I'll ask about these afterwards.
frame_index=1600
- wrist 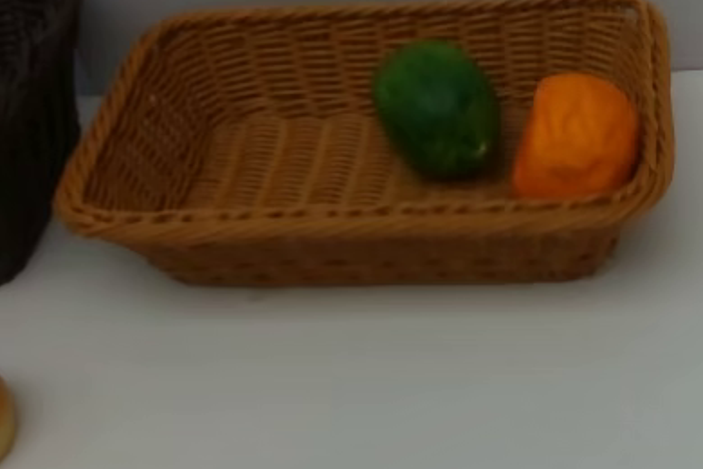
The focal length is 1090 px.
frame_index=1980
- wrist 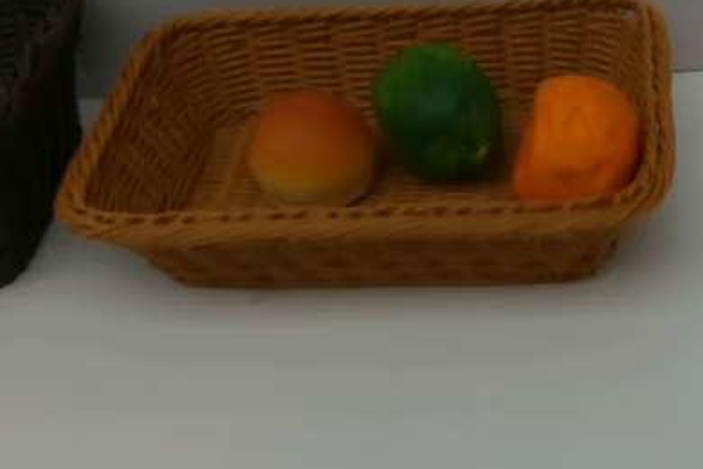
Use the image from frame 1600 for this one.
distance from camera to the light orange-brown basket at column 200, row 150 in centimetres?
It's roughly 66.5 centimeters from the lens.

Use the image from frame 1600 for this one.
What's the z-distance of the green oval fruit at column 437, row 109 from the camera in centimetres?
I'd estimate 59.9 centimeters.

